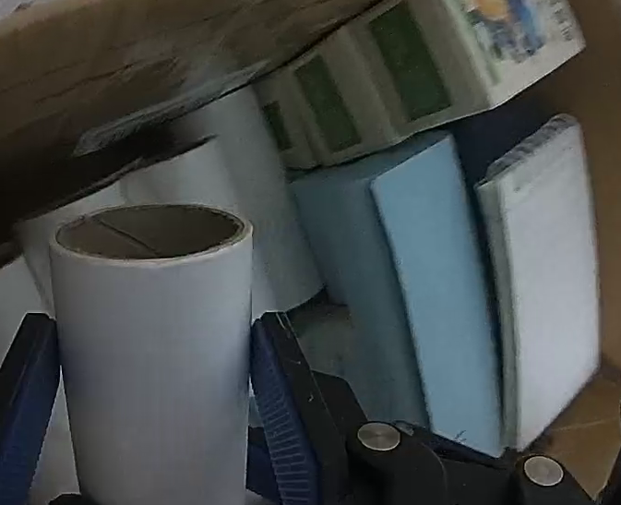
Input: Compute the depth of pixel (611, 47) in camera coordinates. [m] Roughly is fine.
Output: 0.20 meters.
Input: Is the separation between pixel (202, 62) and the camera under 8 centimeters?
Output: No.
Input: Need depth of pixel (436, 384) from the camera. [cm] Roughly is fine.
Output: 21 centimeters.
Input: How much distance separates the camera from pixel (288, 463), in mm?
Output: 92 millimeters.
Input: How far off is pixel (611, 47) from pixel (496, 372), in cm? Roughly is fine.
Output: 14 centimeters.
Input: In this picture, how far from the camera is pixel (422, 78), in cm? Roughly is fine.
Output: 18 centimeters.
